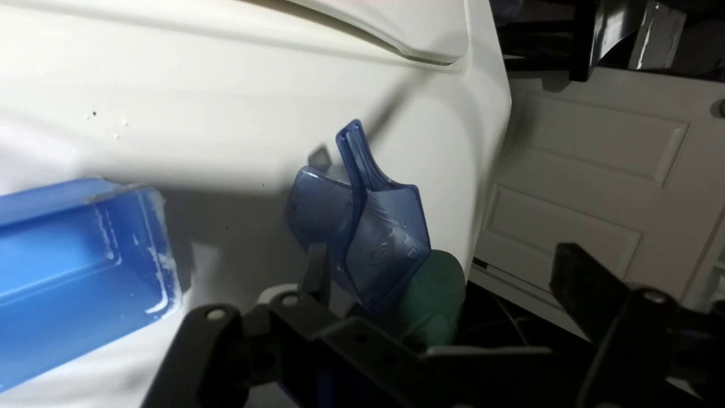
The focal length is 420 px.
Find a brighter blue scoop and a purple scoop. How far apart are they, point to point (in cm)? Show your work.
Brighter blue scoop: pixel (84, 271), depth: about 18.7 cm
Purple scoop: pixel (388, 238), depth: about 24.1 cm
Gap across the image: about 14.0 cm
Depth gap = 24.1 - 18.7 = 5.4 cm
Distance = sqrt(gap across the image^2 + depth gap^2) = sqrt(14.0^2 + 5.4^2) = 15.0 cm
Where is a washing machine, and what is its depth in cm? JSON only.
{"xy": [198, 113], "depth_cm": 21.3}
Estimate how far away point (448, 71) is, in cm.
36.8
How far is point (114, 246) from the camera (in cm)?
19.1
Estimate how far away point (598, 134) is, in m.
1.436
